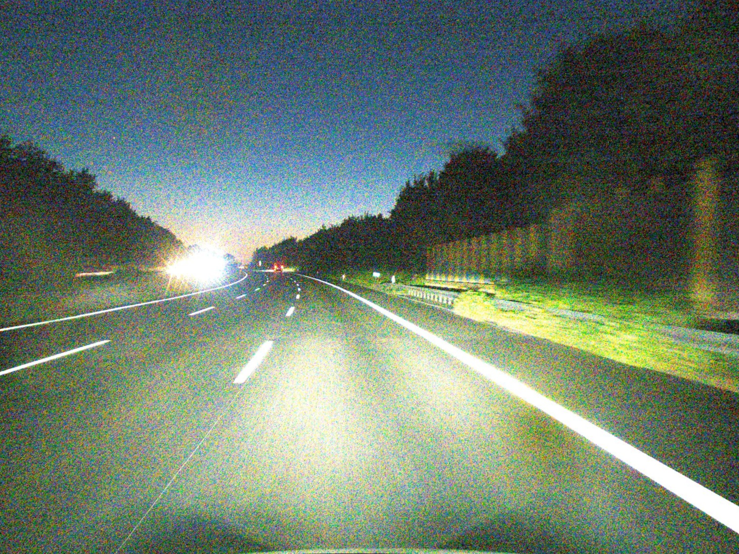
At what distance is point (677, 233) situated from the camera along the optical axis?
15.8 meters

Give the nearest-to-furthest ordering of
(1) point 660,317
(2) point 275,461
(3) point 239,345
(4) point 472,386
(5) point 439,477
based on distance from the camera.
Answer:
1. (5) point 439,477
2. (2) point 275,461
3. (4) point 472,386
4. (1) point 660,317
5. (3) point 239,345

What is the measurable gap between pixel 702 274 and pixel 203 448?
38.4ft

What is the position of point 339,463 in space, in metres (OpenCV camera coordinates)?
(-0.25, 1.47, 6.17)

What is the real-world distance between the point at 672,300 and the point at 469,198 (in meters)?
46.6

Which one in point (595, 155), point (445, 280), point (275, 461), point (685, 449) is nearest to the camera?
point (275, 461)

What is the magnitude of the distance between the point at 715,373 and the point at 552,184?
15.9 meters

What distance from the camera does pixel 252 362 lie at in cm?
1312

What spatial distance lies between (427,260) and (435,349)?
117 feet

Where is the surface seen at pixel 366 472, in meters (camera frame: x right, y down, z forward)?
(-0.02, 1.46, 5.88)

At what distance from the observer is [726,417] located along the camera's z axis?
836 cm

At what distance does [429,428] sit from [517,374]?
14.6 ft

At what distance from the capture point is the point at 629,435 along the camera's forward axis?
24.0 feet

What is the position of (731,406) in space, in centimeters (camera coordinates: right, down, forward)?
(426, 146, 891)

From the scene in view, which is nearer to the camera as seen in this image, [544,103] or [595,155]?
[595,155]

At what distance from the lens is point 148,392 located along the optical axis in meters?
9.77

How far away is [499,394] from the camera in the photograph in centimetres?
985

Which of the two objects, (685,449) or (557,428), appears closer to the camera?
(685,449)

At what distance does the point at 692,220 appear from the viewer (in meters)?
15.3

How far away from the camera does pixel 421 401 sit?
9.23 metres

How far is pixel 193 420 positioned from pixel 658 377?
726 cm

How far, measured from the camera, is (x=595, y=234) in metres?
20.6

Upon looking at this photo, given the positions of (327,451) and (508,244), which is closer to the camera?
(327,451)
